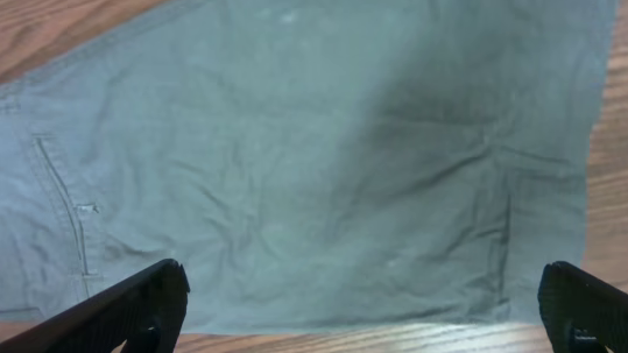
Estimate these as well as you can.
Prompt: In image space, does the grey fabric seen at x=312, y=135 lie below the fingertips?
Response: No.

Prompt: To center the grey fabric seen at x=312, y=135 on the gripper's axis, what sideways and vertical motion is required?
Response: The sideways and vertical offset from the gripper's axis to the grey fabric seen at x=312, y=135 is 1.5 in to the left and 1.7 in down.

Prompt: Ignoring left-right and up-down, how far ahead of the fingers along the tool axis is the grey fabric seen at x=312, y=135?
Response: Roughly 7.6 in ahead of the tips.

